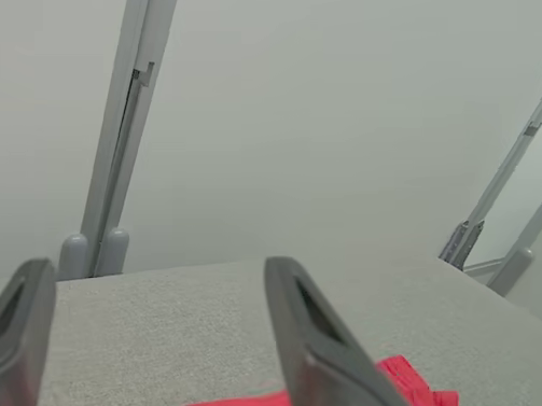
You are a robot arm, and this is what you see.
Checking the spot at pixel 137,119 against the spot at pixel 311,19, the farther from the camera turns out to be the spot at pixel 311,19.
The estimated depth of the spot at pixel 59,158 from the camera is 653 millimetres.
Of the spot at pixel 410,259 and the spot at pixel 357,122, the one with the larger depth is the spot at pixel 357,122.
